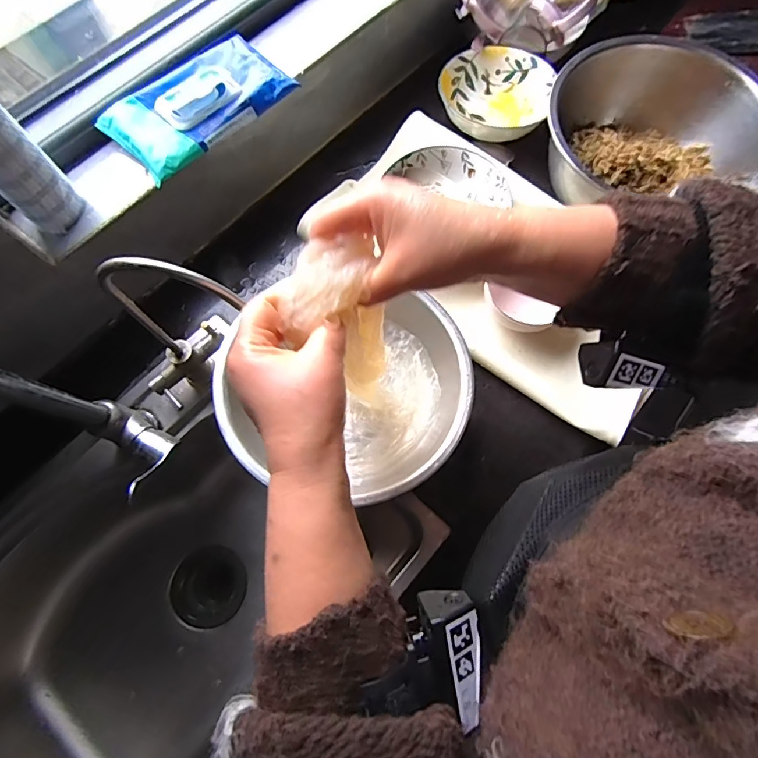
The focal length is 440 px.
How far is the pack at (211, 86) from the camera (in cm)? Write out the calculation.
Opposite edges: (125, 151), (262, 54)
Actual size ≈ 20.5 cm
Apparent size = √((262 − 125)² + (151 − 54)²) = 168 px
Depth = focal length × actual size ÷ apparent size = 440 × 20.5 ÷ 168 = 53.7 cm
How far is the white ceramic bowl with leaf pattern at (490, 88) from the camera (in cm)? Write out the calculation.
Opposite edges: (437, 83), (554, 83)
Actual size ≈ 18.4 cm
Apparent size = 554 − 437 = 117 px
Depth = focal length × actual size ÷ apparent size = 440 × 18.4 ÷ 117 = 69.2 cm
